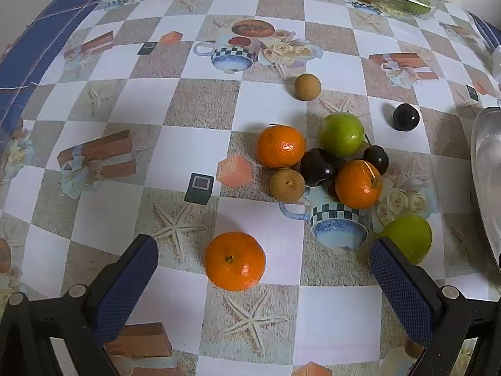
narrower than 63 mm, the lone orange? Return a boolean.
=> True
the single plum vs the lone orange, which is further away
=> single plum
For a 50 mm opening, is the brown longan narrow enough? Return a boolean.
=> True
Could you work out the distance between the single plum seen at (406,117) and the brown longan seen at (287,185) (millimeters)? No need to be exact. Leave out the unit.
=> 142
Can you tell how far the green apple is from the camera (millimeters)? No need to be exact. Leave out the unit.
=> 175
